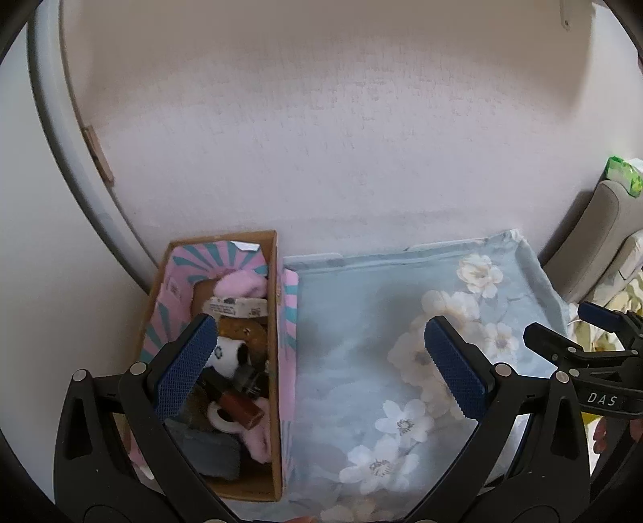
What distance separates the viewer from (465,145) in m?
0.27

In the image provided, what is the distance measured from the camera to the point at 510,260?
0.42 m

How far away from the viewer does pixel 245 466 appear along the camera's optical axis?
0.23m

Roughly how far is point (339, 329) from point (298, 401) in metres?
0.13

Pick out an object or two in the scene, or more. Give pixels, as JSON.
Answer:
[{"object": "open cardboard box", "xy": [274, 322]}]

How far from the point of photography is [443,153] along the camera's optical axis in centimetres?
28.9

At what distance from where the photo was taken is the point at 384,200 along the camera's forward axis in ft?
1.14

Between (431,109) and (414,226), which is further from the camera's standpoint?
(414,226)

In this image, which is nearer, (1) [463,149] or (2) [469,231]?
(1) [463,149]

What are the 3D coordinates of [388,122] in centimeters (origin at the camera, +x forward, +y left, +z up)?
(26.1, -8.4, 16.9)

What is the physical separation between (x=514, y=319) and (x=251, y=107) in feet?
1.80

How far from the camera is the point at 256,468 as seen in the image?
0.23m

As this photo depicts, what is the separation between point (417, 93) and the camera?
0.748ft

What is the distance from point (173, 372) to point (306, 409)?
0.28m

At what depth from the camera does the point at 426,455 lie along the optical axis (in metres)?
0.23

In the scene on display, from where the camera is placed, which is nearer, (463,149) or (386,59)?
(386,59)

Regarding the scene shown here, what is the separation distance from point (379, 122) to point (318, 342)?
0.32 meters

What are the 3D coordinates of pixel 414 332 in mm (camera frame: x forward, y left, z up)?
(363, -152, -114)
